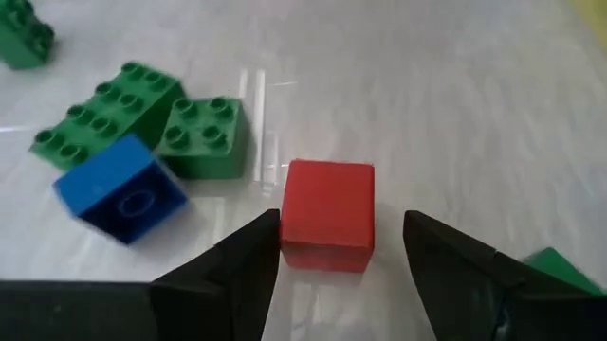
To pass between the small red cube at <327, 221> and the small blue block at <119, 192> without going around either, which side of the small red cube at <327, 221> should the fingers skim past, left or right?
left
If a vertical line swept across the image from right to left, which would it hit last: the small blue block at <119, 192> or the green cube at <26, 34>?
the green cube
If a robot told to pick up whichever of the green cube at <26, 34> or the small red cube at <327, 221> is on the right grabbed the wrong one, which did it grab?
the green cube
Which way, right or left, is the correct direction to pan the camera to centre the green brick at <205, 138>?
left
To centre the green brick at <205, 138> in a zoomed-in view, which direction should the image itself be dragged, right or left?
right
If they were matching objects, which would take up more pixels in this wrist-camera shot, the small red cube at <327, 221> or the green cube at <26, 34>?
the small red cube
